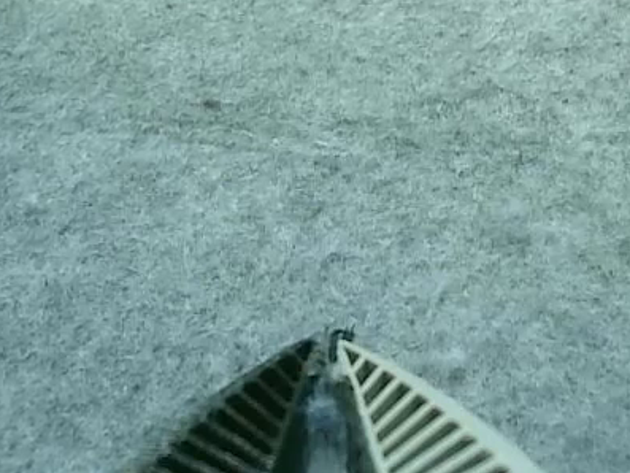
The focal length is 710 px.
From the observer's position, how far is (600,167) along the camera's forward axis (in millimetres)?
185

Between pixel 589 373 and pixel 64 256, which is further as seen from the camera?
pixel 64 256

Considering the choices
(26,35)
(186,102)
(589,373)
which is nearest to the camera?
(589,373)

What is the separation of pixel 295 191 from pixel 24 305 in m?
0.08

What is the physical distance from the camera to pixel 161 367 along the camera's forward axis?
0.632 ft

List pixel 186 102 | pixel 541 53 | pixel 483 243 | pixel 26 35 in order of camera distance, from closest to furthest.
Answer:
pixel 483 243 → pixel 541 53 → pixel 186 102 → pixel 26 35

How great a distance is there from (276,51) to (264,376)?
0.454 ft

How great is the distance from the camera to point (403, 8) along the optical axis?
22.6cm

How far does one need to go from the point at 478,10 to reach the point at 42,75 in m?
0.15

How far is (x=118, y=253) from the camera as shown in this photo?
21.2 centimetres

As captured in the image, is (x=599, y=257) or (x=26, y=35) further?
(x=26, y=35)

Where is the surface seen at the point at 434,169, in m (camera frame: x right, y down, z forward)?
(0.033, -0.019, 0.197)

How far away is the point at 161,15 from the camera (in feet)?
0.83

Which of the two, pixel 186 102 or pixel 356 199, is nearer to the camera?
pixel 356 199

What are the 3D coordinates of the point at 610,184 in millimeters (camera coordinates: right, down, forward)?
(77, -13, 182)

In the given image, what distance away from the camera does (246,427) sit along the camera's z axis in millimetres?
107

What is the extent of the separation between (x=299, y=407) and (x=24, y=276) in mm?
131

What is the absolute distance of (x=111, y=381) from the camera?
19.4 centimetres

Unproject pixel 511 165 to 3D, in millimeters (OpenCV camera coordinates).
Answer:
(54, -19, 192)

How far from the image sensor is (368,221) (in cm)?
19.6

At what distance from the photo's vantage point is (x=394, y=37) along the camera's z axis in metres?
0.22

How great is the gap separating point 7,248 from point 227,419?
0.462 feet

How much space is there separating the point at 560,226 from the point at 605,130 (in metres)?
0.03
